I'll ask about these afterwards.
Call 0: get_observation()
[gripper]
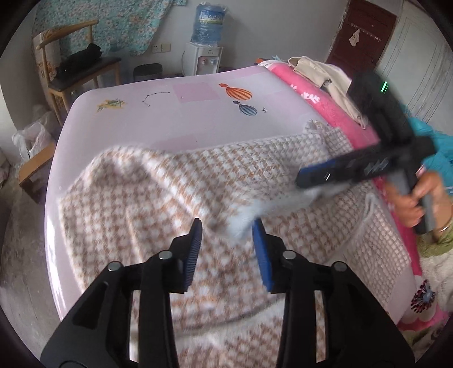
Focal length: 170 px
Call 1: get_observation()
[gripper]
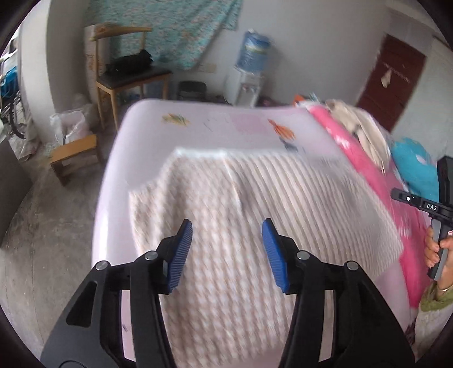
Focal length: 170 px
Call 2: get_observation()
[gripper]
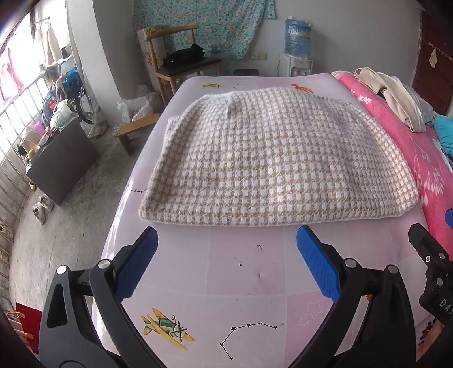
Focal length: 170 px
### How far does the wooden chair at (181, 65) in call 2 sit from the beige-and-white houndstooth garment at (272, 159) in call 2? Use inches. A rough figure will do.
About 44 in.

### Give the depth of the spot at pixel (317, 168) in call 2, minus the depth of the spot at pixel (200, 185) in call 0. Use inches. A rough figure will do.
2 in.

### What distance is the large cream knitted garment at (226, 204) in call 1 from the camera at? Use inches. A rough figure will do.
About 8 in.

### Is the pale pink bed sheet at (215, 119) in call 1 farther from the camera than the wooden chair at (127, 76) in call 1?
No.

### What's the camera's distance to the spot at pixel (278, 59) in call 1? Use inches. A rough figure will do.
About 58 in.

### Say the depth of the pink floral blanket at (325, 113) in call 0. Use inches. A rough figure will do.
About 16 in.

